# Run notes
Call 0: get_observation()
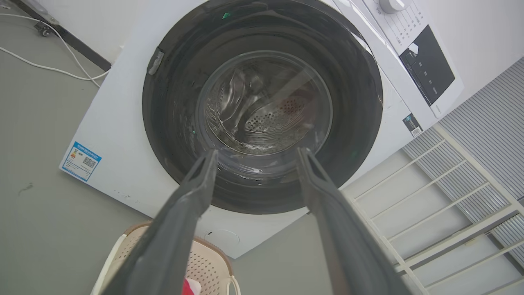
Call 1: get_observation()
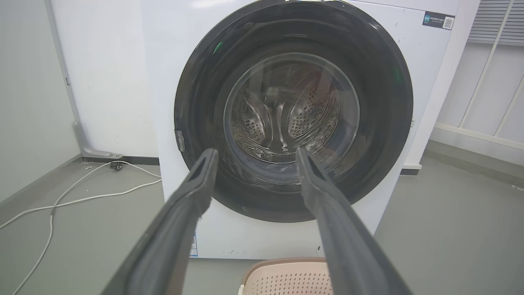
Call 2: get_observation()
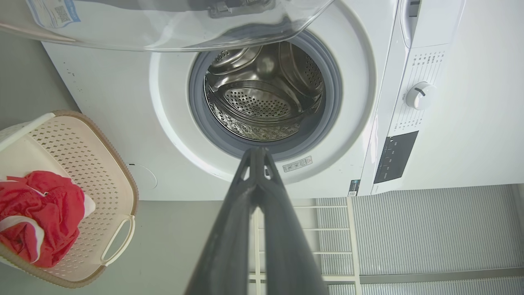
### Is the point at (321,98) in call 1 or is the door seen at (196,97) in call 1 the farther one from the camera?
point at (321,98) in call 1

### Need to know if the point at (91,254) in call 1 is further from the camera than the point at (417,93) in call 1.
yes

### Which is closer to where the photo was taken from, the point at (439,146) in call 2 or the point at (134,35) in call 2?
point at (134,35) in call 2

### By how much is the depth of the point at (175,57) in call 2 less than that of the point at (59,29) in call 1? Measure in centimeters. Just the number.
43.4

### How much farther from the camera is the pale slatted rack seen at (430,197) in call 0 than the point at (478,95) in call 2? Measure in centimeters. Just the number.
106.3

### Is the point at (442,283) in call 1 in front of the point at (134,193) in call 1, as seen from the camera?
yes

